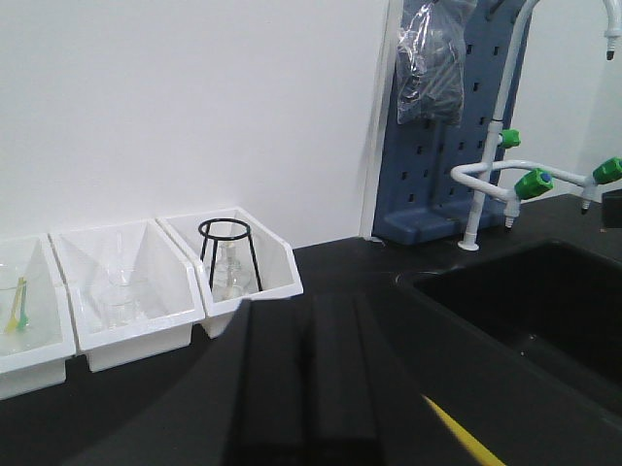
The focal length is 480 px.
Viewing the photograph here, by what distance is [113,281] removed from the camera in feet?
2.543

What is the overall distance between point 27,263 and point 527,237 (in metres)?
1.038

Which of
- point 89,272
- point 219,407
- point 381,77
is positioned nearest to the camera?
point 219,407

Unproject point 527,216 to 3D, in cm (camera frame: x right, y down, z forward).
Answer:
(60.7, 0.9, 129.4)

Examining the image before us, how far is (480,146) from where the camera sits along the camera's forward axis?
116.9 centimetres

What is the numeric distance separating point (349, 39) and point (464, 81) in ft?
1.029

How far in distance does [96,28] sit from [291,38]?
315 mm

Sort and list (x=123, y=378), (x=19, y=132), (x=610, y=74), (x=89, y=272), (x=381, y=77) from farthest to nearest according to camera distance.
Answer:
(x=610, y=74), (x=381, y=77), (x=89, y=272), (x=19, y=132), (x=123, y=378)

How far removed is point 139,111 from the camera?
0.732 metres

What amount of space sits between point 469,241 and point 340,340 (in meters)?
1.028

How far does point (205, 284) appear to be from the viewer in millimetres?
656

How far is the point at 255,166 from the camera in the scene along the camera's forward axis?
0.878 metres

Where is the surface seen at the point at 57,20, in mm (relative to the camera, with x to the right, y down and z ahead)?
(-319, -253, 634)

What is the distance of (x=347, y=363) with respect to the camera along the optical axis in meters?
0.087

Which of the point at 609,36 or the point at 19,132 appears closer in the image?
the point at 19,132

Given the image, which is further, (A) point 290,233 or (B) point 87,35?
(A) point 290,233

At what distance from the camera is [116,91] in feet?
2.310

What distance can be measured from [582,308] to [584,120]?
0.629 m

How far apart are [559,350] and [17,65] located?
1.241 metres

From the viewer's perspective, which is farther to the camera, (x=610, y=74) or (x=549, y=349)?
(x=610, y=74)

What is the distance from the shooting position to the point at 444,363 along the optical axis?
68.2 centimetres

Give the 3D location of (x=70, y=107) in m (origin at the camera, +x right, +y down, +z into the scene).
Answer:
(-0.323, -0.148, 0.678)

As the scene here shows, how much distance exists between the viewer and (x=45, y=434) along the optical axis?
0.514 meters
